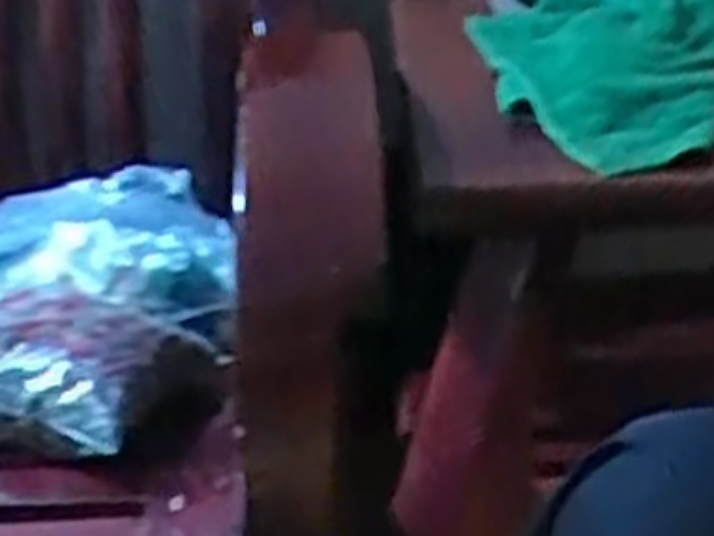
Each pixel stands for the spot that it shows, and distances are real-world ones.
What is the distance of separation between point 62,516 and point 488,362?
0.810ft

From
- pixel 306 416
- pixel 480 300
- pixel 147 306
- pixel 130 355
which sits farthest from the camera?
pixel 147 306

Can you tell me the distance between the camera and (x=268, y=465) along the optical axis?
679 mm

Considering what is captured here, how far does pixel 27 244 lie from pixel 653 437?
628 mm

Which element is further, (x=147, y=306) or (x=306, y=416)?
(x=147, y=306)

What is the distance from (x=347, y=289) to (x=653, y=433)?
197 millimetres

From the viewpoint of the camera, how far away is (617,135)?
30.00 inches

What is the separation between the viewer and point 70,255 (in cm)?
101.3

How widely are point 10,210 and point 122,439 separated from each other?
0.313 metres

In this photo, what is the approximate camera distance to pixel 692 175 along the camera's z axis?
2.515 feet

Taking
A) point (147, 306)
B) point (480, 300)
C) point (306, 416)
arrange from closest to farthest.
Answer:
point (306, 416) < point (480, 300) < point (147, 306)

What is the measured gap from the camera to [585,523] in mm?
527

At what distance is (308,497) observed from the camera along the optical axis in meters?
0.707

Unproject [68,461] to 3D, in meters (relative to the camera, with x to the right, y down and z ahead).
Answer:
(-0.163, 0.110, 0.829)

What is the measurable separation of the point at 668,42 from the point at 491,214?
179 millimetres

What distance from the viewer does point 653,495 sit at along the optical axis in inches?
20.66

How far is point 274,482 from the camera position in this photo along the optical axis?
0.688 metres

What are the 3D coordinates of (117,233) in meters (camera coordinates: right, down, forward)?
(-0.165, -0.024, 1.015)

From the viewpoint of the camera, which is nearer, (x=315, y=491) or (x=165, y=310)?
(x=315, y=491)

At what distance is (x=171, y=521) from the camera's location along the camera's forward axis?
78.6cm

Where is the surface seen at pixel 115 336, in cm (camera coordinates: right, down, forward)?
(-14.3, 4.1, 87.1)

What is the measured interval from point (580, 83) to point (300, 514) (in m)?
0.290

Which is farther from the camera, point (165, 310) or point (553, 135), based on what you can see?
point (165, 310)
